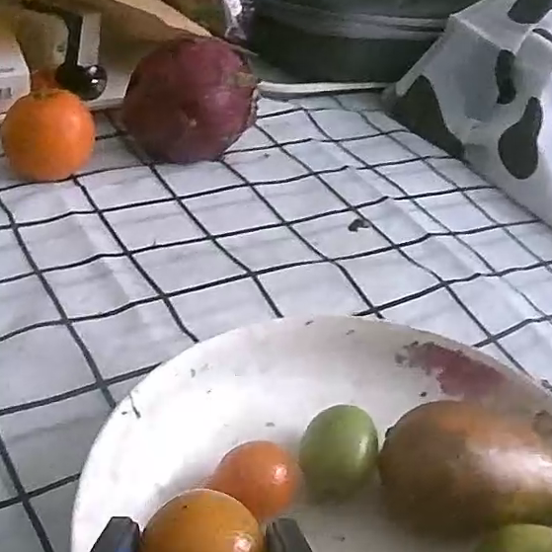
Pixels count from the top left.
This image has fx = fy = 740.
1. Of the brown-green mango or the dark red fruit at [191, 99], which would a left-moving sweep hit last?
The dark red fruit.
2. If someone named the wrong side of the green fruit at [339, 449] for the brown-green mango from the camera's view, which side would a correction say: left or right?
Right.
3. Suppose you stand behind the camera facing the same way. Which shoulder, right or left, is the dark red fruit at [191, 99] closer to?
Left.
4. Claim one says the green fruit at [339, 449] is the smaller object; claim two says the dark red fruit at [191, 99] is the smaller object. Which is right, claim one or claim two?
Claim one.
